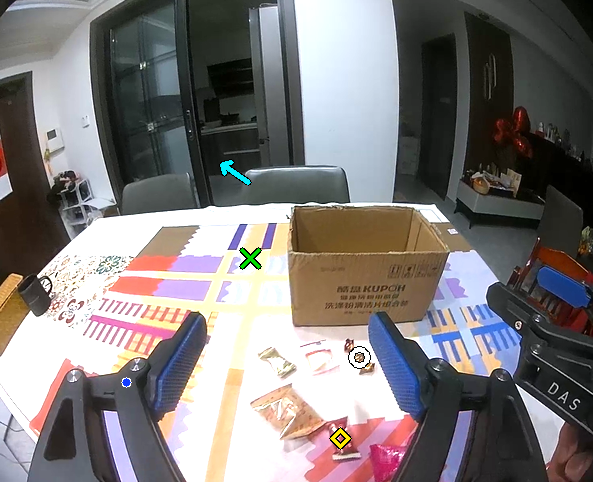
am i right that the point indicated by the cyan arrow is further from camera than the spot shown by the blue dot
yes
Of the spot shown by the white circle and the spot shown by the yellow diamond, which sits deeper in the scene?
spot shown by the white circle
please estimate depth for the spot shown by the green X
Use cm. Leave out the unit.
56.5
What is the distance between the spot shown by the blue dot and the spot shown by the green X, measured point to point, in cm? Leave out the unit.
50.9
